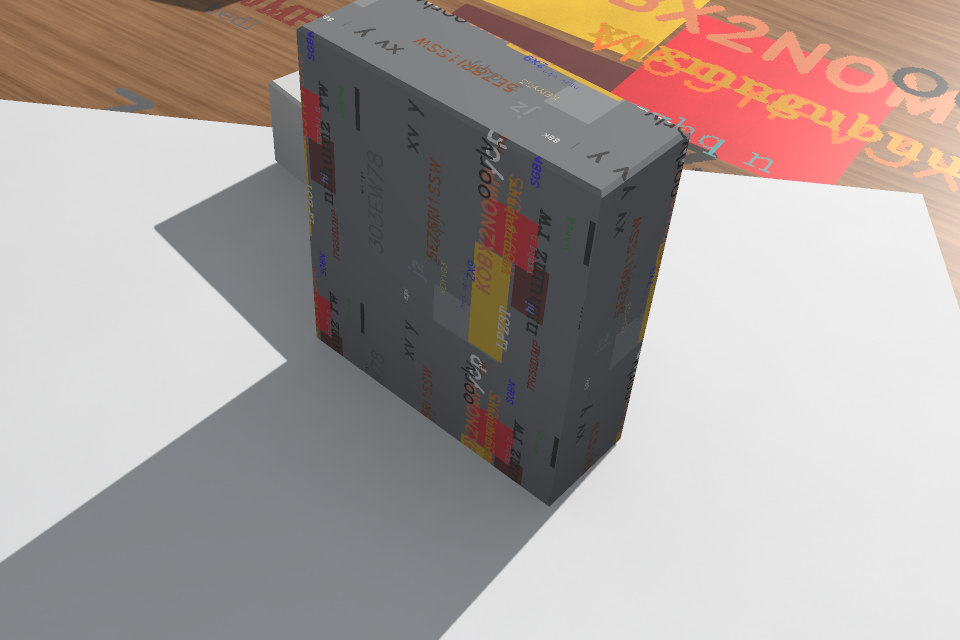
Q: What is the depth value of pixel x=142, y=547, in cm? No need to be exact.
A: 22cm
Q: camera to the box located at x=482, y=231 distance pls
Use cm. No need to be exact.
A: 20cm
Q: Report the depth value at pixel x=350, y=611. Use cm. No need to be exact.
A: 21cm
